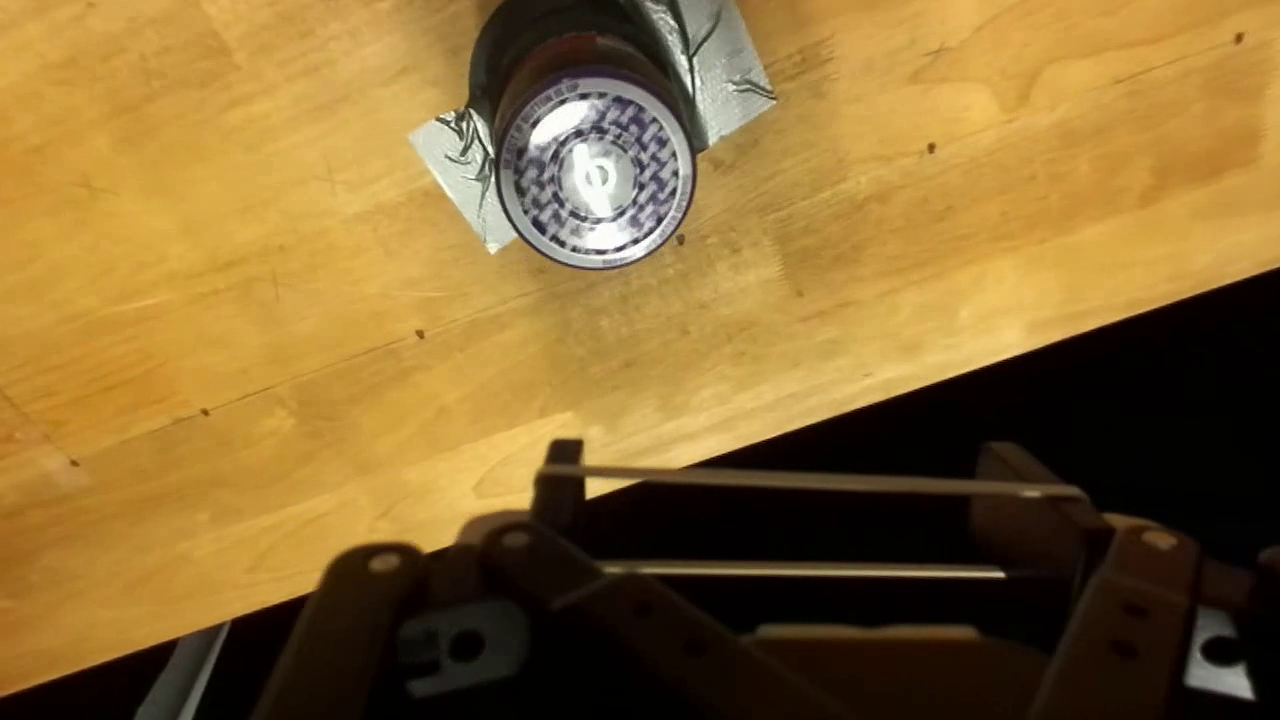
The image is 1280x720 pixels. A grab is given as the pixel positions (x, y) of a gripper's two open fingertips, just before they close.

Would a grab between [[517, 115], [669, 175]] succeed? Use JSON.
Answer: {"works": false, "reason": "too_narrow"}

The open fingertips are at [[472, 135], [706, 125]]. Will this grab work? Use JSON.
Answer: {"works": true}

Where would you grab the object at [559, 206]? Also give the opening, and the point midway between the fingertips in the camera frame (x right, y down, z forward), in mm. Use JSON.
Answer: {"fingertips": [[471, 168], [711, 129]], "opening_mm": 87, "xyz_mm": [-19, -77, 262]}

